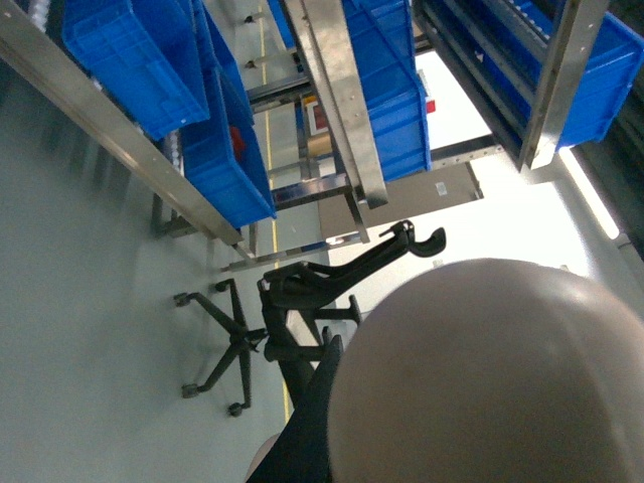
**dist the surface at (x=622, y=387) to the surface at (x=394, y=383)?**
3.4 centimetres

**The surface at (x=437, y=368) to the surface at (x=151, y=138), how far?**
133.0 centimetres

**When you look at this photo, can you tell me which of the two, the surface at (x=151, y=138) or the surface at (x=622, y=387), is positioned farther away from the camera that took it?**
the surface at (x=151, y=138)

**depth from camera for the surface at (x=394, y=383)**
7.0 centimetres

